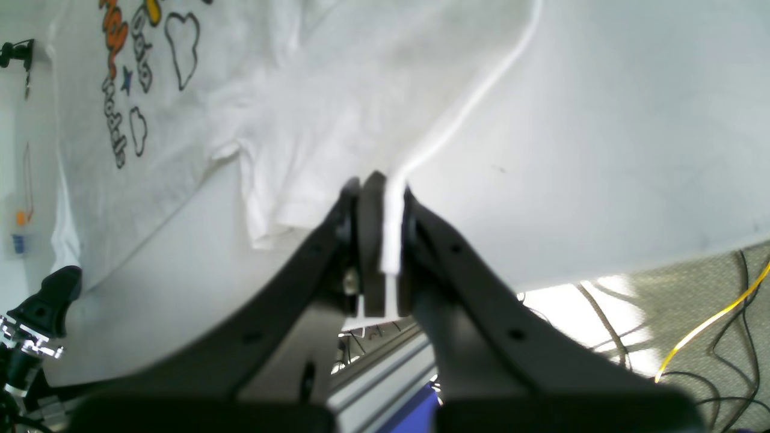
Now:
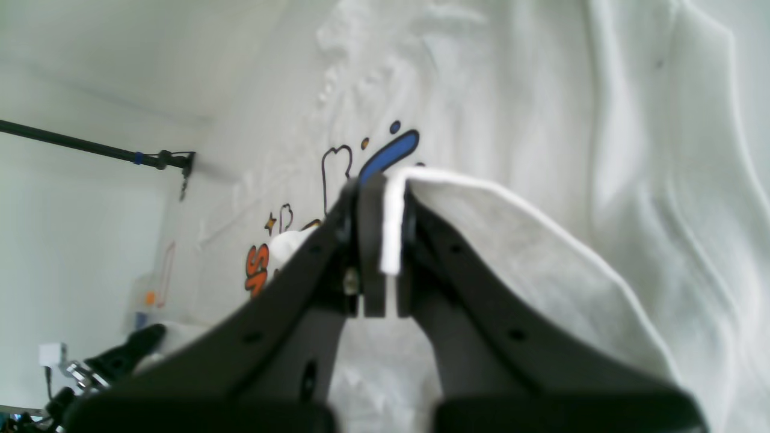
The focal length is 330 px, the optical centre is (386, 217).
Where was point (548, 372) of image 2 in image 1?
on the gripper
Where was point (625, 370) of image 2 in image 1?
on the gripper
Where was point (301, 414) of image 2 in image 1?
on the gripper
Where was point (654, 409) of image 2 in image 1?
on the gripper
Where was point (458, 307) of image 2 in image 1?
on the gripper
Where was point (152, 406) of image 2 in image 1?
on the gripper
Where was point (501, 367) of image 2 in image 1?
on the gripper
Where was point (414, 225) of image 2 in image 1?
on the gripper
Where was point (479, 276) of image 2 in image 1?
on the gripper
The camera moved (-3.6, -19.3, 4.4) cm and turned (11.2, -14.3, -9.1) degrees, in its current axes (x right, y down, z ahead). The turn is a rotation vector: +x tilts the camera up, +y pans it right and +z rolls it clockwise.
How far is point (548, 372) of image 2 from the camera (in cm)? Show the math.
Match in image 1: it moves with the camera, so can't triangulate
Estimated depth ~ 5.0 cm
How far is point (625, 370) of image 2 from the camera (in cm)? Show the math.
Match in image 1: it moves with the camera, so can't triangulate
Estimated depth ~ 5.1 cm
